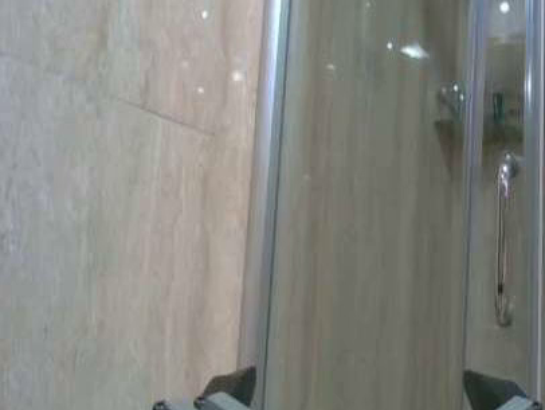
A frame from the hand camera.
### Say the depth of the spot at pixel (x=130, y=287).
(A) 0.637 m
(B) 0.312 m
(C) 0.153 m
(A) 0.637 m

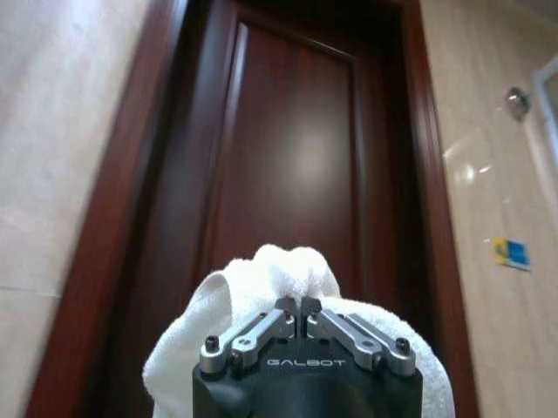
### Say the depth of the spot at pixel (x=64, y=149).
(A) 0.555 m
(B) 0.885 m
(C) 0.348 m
(A) 0.555 m

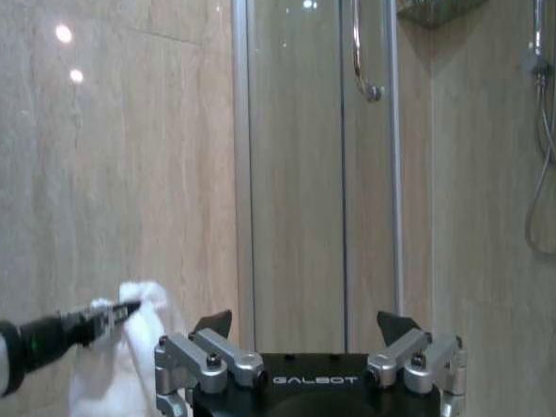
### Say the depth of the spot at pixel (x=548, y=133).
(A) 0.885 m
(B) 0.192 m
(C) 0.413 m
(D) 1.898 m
(A) 0.885 m

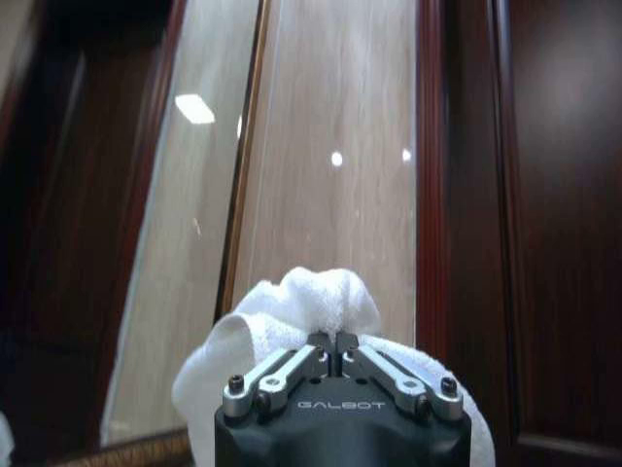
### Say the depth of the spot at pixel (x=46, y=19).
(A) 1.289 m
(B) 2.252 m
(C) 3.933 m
(A) 1.289 m

